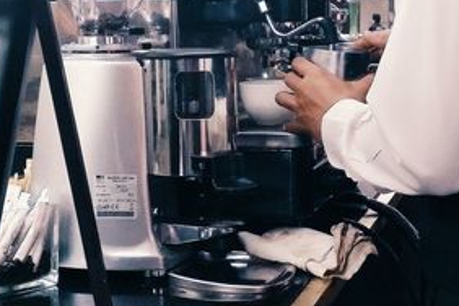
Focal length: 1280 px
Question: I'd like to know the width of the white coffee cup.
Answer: About 0.09 metres

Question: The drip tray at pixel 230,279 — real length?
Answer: About 0.19 metres

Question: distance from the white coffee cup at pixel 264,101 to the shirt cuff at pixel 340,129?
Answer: About 0.32 metres

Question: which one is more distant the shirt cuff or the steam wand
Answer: The steam wand

